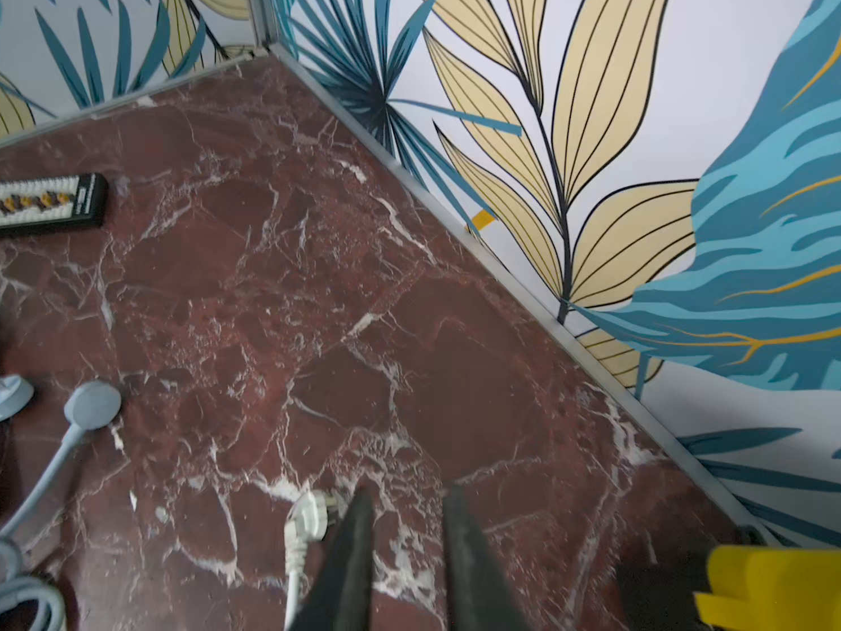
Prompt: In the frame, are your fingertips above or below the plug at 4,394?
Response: In the frame, the fingertips are below the plug at 4,394.

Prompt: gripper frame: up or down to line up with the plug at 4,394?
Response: You'd move down.

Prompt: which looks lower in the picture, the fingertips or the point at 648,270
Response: In the picture, the fingertips appear lower than the point at 648,270.

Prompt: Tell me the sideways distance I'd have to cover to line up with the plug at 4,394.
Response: Looks like 35.0 centimetres to the left.

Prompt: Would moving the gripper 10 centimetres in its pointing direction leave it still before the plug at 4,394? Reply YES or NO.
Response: YES

